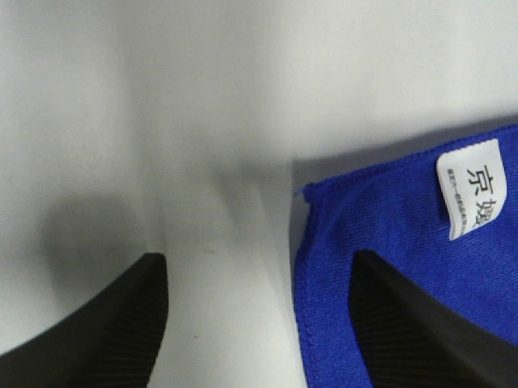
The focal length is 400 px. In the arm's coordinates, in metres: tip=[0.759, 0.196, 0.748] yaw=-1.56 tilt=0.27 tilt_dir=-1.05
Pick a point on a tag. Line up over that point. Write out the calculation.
Tag: at (474, 189)
Where the gripper would land: (243, 254)
Gap right in the image: about 0.078 m
Gap up in the image: about 0.024 m
Image right, in the arm's axes = (cos(yaw), sin(yaw)) = (cos(-1.56), sin(-1.56)) = (0.011, -1.000)
Image up, in the arm's axes = (-sin(yaw), cos(yaw)) = (1.000, 0.011)
Move = gap right * image right + gap up * image up = 0.078 * (0.011, -1.000) + 0.024 * (1.000, 0.011) = (0.025, -0.078) m
Goal = tip + move = (0.759, 0.196) + (0.025, -0.078) = (0.784, 0.118) m
Distance to move = sqrt(0.025^2 + (-0.078)^2) = 0.082 m
Lined up before the move (within 0.02 m)? 0.082 >= 0.02, so no
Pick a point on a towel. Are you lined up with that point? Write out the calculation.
Towel: at (380, 242)
Where the gripper would land: (243, 254)
Gap right in the image: about 0.048 m
Gap up in the image: about 0.003 m
Image right, in the arm's axes = (cos(yaw), sin(yaw)) = (cos(-1.56), sin(-1.56)) = (0.011, -1.000)
Image up, in the arm's axes = (-sin(yaw), cos(yaw)) = (1.000, 0.011)
Move = gap right * image right + gap up * image up = 0.048 * (0.011, -1.000) + 0.003 * (1.000, 0.011) = (0.004, -0.048) m
Goal = tip + move = (0.759, 0.196) + (0.004, -0.048) = (0.763, 0.148) m
Distance to move = sqrt(0.004^2 + (-0.048)^2) = 0.048 m
Lined up (within 0.02 m)? 0.048 >= 0.02, so no
